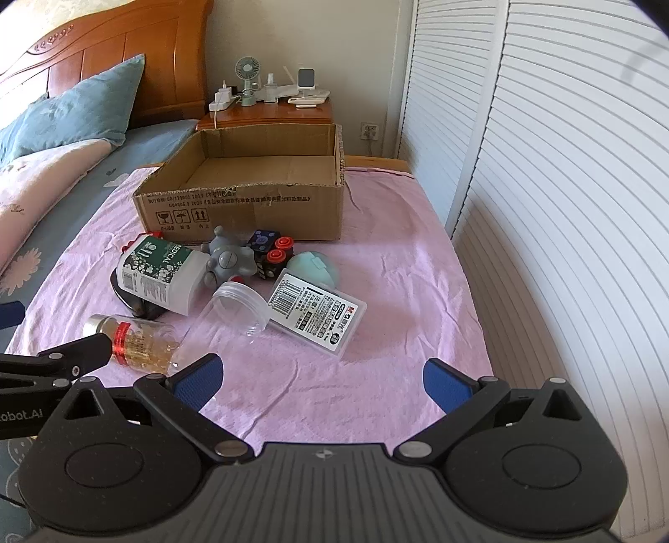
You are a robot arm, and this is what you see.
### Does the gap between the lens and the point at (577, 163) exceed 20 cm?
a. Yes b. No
a

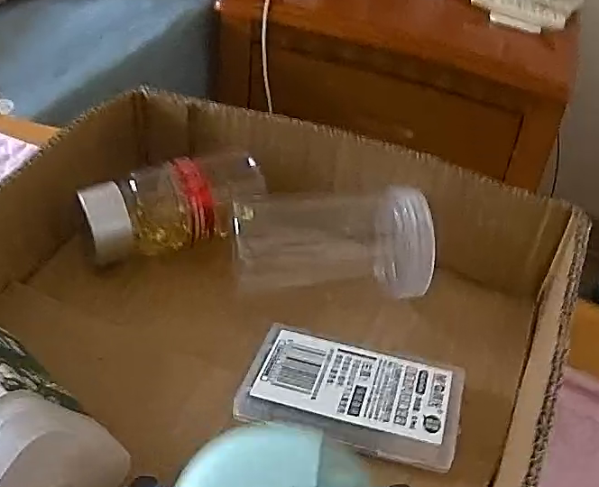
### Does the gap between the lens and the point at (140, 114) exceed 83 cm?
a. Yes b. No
b

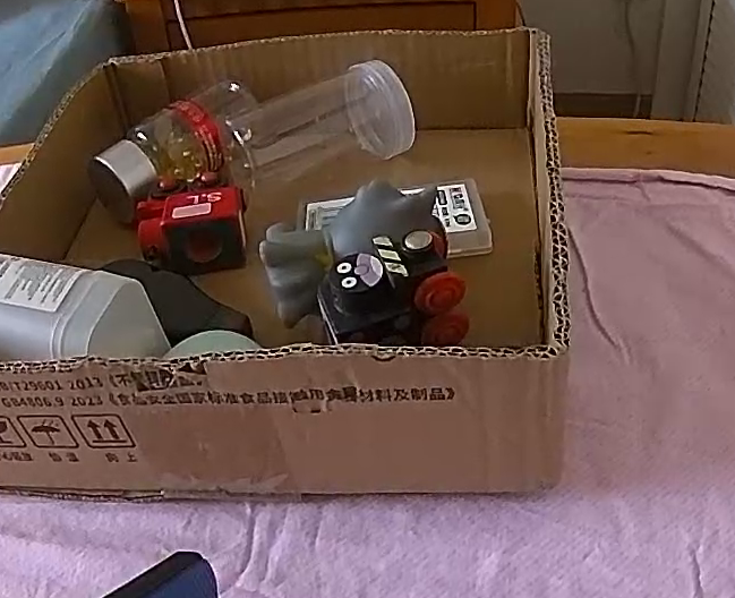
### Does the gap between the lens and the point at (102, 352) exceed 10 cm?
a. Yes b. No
a

